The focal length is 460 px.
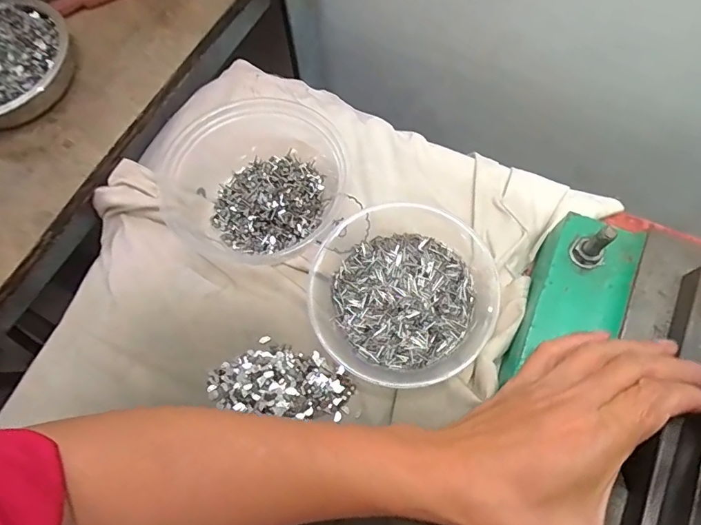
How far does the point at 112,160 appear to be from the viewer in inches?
14.52

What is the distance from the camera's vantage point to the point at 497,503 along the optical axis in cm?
20.0

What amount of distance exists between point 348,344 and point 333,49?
0.424 m

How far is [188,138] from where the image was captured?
34.4 cm

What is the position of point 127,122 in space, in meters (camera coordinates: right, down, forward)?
(-0.178, -0.111, 0.366)

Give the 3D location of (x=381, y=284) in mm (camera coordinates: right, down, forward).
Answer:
(21, 15, 319)

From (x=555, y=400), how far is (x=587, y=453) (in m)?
0.029

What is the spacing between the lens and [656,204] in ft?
1.746

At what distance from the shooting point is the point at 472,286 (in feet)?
1.018

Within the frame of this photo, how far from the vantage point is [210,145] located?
0.360 meters

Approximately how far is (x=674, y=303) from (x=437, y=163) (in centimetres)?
19.7

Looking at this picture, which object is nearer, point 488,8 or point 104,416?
point 104,416

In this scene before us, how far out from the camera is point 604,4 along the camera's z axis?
376 mm

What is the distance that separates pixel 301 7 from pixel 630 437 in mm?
493

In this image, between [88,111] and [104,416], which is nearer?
[104,416]

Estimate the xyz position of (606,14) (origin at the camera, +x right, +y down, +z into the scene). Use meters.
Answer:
(0.212, -0.206, 0.382)

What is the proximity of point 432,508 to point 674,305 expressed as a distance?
18.9 cm

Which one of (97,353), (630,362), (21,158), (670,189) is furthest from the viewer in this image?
(670,189)

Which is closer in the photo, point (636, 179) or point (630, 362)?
point (630, 362)

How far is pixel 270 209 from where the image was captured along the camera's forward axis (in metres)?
0.364

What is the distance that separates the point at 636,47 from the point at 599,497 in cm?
36.5

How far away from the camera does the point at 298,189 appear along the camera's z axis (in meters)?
0.370

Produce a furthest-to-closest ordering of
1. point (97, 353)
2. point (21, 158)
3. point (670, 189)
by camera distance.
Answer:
point (670, 189), point (21, 158), point (97, 353)
